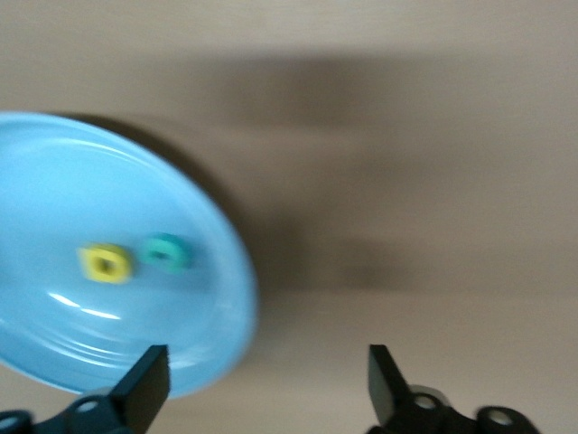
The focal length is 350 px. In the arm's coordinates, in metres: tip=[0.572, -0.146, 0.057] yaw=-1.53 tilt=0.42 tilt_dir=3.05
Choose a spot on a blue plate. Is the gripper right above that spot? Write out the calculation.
Blue plate: at (54, 363)
Going straight down, the gripper lands at: (280, 271)
Offset right in the image ≈ -0.159 m
Offset up in the image ≈ -0.068 m
Image right, in the arm's axes = (cos(yaw), sin(yaw)) = (cos(-1.53), sin(-1.53)) = (0.041, -0.999)
Image up, in the arm's axes = (-sin(yaw), cos(yaw)) = (0.999, 0.041)
Move = offset right * image right + offset up * image up = -0.159 * (0.041, -0.999) + (-0.068) * (0.999, 0.041) = (-0.074, 0.156) m
Goal = tip + move = (0.572, -0.146) + (-0.074, 0.156) = (0.498, 0.010) m
Length of the move = sqrt((-0.074)^2 + 0.156^2) = 0.173 m
Lined up (within 0.02 m)? 0.173 >= 0.02, so no
